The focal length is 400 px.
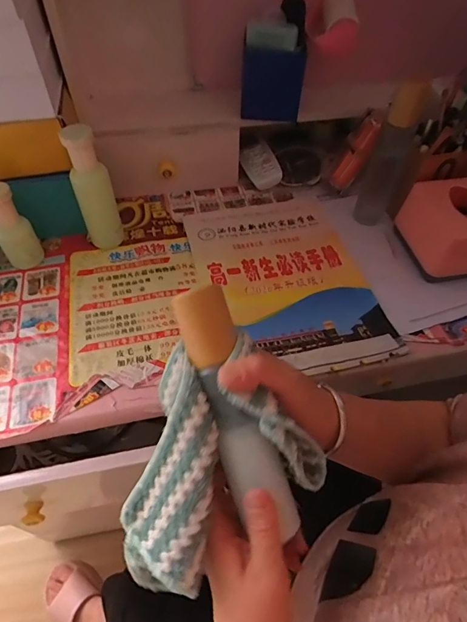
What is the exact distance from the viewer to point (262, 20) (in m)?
0.49

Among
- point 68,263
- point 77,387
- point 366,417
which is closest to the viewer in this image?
point 366,417

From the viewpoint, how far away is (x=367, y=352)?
0.44 meters

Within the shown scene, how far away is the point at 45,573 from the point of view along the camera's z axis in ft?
3.01

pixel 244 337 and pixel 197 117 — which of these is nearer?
pixel 244 337

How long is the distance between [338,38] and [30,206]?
50.2 cm

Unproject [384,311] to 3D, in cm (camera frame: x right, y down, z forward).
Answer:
(18.4, 0.1, 48.8)

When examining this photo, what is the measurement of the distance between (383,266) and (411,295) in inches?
2.12

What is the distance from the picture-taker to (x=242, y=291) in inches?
19.43

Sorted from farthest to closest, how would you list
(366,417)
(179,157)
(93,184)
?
1. (179,157)
2. (93,184)
3. (366,417)

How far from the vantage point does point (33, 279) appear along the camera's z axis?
1.657ft

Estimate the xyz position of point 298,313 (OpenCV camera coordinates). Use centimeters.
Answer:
(7.7, 0.3, 47.5)

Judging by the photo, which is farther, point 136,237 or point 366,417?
point 136,237

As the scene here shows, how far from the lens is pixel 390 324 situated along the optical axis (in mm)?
475

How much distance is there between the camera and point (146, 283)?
19.88 inches

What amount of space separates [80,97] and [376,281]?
532 mm

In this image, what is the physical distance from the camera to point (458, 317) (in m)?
0.48

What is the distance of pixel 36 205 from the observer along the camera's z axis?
0.53 m

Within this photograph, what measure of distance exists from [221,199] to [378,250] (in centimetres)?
24.6

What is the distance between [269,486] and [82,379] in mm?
245

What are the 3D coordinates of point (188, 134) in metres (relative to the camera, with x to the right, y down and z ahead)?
(-0.068, -0.264, 0.599)

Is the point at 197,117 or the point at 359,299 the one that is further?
the point at 197,117

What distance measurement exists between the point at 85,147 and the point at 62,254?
0.16 meters
